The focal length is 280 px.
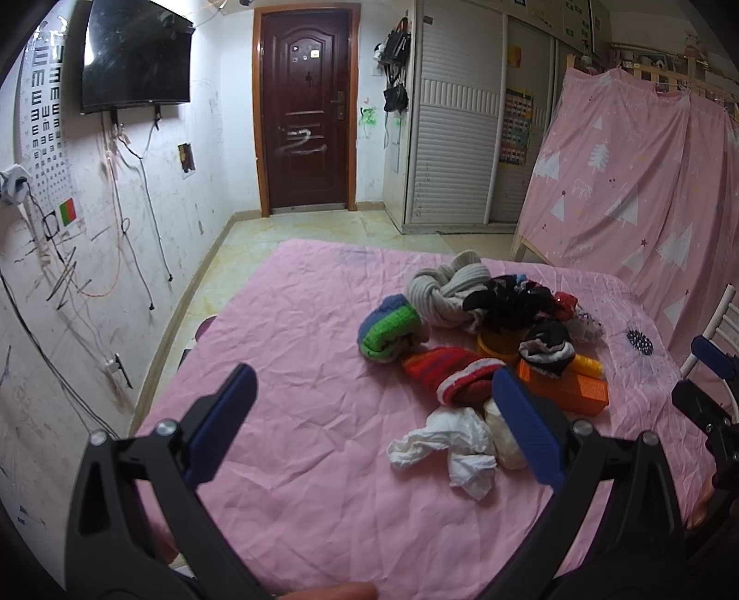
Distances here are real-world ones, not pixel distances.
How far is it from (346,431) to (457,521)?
0.09m

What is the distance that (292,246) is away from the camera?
39.6 centimetres

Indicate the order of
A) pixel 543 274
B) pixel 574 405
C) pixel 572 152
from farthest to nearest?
pixel 572 152 → pixel 543 274 → pixel 574 405

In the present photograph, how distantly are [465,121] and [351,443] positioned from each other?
219.2 cm

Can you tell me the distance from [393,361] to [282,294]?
0.15 m

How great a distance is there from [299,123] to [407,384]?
252.0cm

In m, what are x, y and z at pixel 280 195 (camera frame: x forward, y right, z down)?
(2.430, -0.872, -0.901)

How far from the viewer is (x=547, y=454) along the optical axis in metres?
0.06

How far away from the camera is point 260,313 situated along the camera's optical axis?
0.899 ft

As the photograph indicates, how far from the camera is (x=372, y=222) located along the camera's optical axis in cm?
238.8

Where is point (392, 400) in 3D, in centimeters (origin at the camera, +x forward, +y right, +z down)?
(20.0, 1.3, 8.0)

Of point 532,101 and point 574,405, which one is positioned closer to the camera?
point 574,405

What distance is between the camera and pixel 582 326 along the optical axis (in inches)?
9.04

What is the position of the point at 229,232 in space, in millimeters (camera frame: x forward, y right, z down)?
(2208, -1253, -524)

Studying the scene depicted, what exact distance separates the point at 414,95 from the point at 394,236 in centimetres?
108.8

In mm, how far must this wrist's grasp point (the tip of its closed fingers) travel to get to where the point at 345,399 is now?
81

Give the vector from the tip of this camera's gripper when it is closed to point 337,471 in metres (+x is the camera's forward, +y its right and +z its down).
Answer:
(0.018, -0.022, 0.074)

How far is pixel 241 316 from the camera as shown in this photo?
267 mm

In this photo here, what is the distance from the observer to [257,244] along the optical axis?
2025mm

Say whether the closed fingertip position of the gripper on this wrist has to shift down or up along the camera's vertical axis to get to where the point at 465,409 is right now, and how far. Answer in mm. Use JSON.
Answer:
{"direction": "down", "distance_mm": 37}

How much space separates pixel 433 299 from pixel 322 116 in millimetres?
2453

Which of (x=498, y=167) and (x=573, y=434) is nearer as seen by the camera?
(x=573, y=434)

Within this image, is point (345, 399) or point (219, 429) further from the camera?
point (345, 399)

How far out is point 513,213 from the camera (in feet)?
7.66

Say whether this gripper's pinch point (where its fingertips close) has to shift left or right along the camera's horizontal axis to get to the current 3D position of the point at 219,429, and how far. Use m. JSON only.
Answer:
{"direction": "left", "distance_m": 0.050}

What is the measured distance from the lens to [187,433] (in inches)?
2.48

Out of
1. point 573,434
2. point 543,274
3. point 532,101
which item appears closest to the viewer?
point 573,434
